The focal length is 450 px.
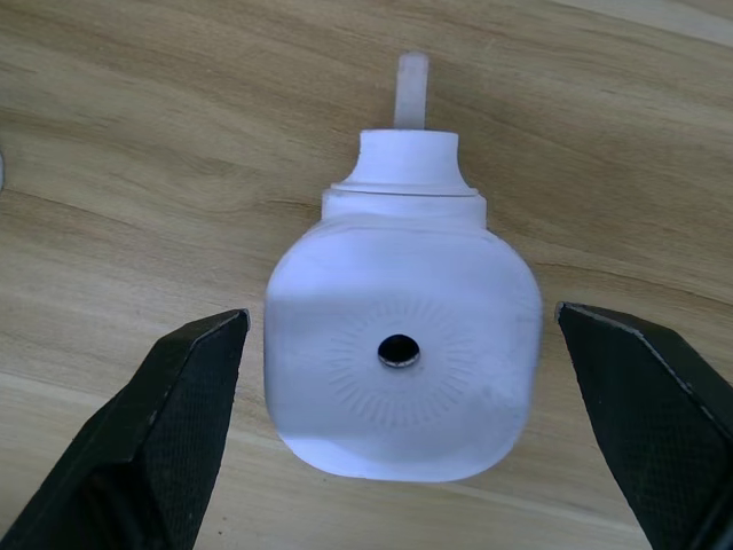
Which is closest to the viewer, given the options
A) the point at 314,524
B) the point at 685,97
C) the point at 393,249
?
the point at 393,249

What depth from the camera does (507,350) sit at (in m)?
0.084

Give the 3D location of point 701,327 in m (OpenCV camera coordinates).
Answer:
(0.095, 0.014, 0.125)

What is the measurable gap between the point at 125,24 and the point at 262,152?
4.6 cm

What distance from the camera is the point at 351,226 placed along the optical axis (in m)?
0.084

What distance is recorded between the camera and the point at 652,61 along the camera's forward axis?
4.30 inches

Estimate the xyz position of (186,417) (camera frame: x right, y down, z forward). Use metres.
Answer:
(-0.028, 0.022, 0.068)

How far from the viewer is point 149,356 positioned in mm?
70

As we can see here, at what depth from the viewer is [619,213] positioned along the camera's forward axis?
11.8cm

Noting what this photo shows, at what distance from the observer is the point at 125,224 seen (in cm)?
12.5

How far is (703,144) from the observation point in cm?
11.4

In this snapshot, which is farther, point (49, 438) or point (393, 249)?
point (49, 438)

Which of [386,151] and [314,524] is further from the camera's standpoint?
[314,524]

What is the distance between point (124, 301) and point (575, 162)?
5.22 inches

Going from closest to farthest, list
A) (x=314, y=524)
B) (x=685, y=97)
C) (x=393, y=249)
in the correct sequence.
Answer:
1. (x=393, y=249)
2. (x=685, y=97)
3. (x=314, y=524)

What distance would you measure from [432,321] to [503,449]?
0.030 meters

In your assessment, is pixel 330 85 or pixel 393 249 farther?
pixel 330 85

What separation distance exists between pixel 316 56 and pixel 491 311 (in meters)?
0.076

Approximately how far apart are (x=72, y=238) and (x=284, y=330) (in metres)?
0.083

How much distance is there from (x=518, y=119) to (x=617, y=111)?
1.01 inches

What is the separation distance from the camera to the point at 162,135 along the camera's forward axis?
118 mm

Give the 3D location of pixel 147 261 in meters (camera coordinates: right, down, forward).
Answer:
(-0.063, -0.005, 0.127)

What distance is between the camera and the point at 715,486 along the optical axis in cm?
5.8
